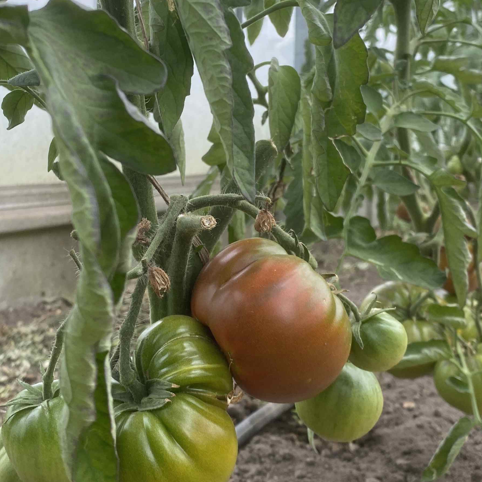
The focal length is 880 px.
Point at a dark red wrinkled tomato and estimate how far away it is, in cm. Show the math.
Pixel: (272, 321)
Edges: (220, 252), (325, 387)
Apparent span = √((325 - 220)² + (387 - 252)²) = 171 px
Actual span ≈ 8.8 cm
Distance from the camera = focal length × actual span / apparent span = 880 × 8.8 / 171 = 45.3 cm
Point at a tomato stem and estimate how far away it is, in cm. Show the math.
Pixel: (53, 362)
Edges: (44, 399), (64, 321)
Apparent span = √((64 - 44)² + (399 - 321)²) = 81 px
Actual span ≈ 4.0 cm
Distance from the camera = focal length × actual span / apparent span = 880 × 4.0 / 81 = 43.5 cm
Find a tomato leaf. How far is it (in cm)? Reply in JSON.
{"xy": [208, 19], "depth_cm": 35.9}
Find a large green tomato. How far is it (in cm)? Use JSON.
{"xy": [175, 428], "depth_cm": 42.1}
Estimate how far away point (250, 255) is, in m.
0.469
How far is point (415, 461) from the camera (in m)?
0.911
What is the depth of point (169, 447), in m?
0.414
